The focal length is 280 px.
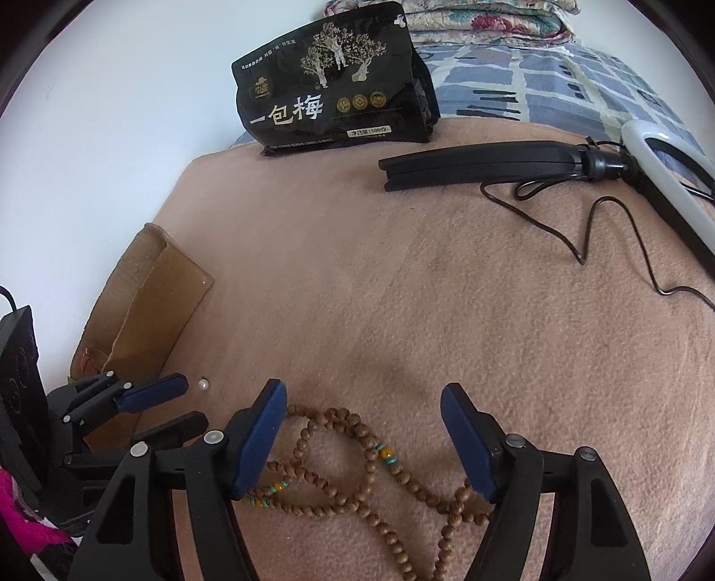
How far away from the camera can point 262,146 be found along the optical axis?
0.355 m

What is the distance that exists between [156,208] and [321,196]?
1.518ft

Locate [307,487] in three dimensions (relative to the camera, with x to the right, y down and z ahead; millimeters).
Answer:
(-29, 97, 126)

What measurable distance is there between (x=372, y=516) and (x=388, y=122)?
29.8 cm

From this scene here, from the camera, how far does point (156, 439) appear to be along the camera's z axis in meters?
0.114

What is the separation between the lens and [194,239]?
0.985ft

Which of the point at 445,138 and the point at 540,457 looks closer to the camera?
the point at 540,457

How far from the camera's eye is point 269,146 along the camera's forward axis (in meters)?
0.302

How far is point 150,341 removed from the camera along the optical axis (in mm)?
196

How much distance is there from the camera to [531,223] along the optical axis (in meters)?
0.150

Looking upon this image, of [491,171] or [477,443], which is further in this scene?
[491,171]

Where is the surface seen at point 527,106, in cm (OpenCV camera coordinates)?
(21.6, -26.1, 22.8)

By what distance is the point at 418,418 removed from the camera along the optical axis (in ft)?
0.414

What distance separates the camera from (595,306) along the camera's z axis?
11.2 centimetres

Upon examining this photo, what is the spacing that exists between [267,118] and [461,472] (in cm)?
37.7

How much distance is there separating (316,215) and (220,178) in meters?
0.263

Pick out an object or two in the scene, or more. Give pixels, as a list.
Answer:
- long brown wooden bead necklace (357, 439)

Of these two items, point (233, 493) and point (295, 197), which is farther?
point (295, 197)
